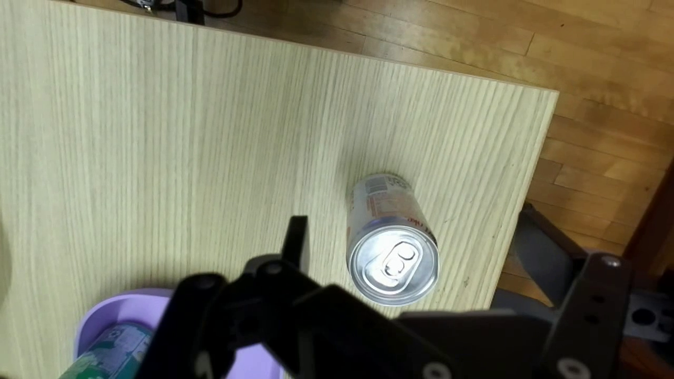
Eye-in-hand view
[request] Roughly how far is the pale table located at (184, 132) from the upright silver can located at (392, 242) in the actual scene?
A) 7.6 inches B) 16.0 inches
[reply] A
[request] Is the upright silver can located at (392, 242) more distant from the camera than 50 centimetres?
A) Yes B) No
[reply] B
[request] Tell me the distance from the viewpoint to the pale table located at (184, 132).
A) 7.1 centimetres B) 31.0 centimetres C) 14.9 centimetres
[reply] B
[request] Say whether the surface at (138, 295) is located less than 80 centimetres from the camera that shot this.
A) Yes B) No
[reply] A
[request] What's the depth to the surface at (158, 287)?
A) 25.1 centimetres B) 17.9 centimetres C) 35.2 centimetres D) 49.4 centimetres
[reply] C
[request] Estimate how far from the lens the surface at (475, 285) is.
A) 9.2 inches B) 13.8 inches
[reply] B
